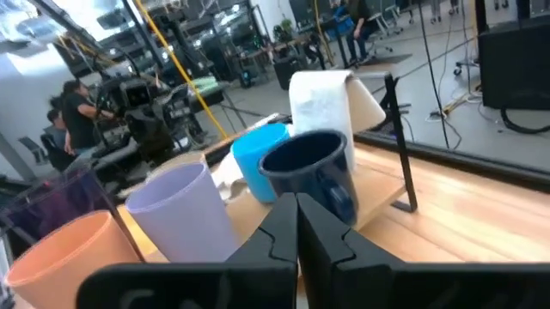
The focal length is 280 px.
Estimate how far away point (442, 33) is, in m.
4.76
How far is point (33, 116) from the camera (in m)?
4.76
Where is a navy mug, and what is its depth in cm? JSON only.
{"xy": [293, 176], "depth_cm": 27.6}
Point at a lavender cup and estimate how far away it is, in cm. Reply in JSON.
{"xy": [176, 207], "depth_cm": 22.5}
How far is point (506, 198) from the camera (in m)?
0.32
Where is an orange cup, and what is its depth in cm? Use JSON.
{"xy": [87, 245], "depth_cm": 20.2}
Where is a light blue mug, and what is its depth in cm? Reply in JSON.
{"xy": [262, 138], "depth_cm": 42.7}
